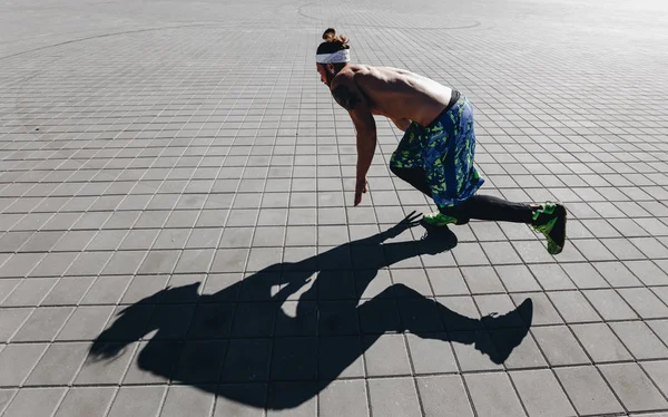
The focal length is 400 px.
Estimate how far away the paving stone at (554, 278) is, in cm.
328.3
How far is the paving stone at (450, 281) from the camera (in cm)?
323.6
